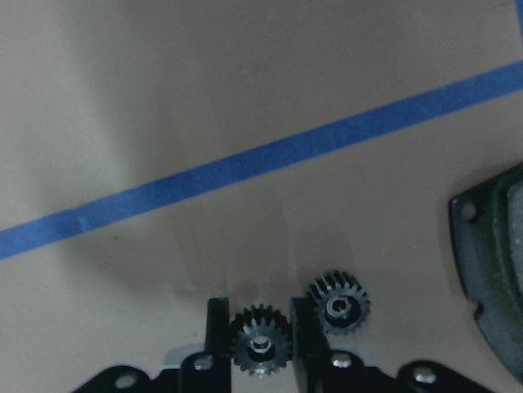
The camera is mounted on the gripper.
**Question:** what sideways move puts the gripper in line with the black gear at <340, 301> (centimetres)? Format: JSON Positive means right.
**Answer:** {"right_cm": 3.1}

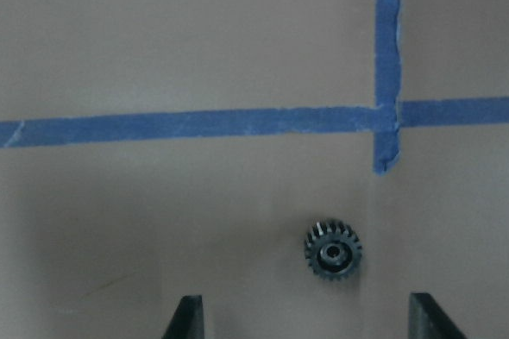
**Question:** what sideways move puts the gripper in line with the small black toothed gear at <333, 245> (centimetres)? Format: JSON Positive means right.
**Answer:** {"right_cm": 1.1}

